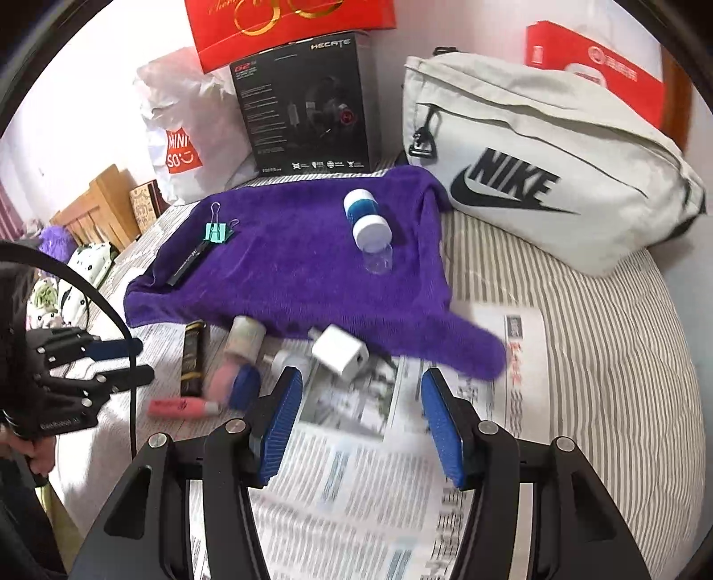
### Checking: how far is pixel <137, 383> from my camera right now, in mm?
Approximately 152 mm.

### Which is at less depth: pixel <592, 246> or pixel <428, 108>?
Pixel <592, 246>.

### Is pixel <253, 220> less than 800 mm from the camera? (Y/N)
Y.

### How far is pixel <428, 108> from pixel <253, 220>, in mm?
Approximately 267 mm.

### How far is pixel <514, 292> from where the picture was taken, in mm?
Approximately 226 mm.

